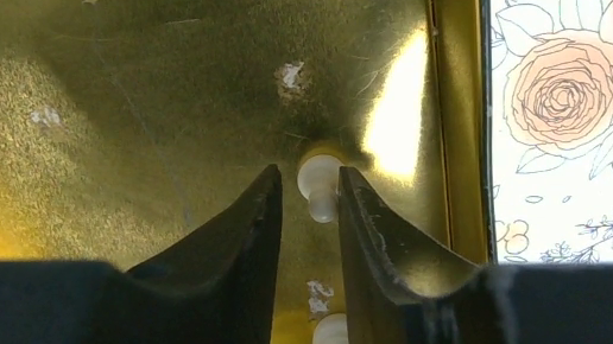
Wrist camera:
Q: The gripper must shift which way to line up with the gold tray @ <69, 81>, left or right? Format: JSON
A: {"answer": "left"}
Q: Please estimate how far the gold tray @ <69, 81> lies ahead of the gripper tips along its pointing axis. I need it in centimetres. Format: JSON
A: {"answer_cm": 2.4}
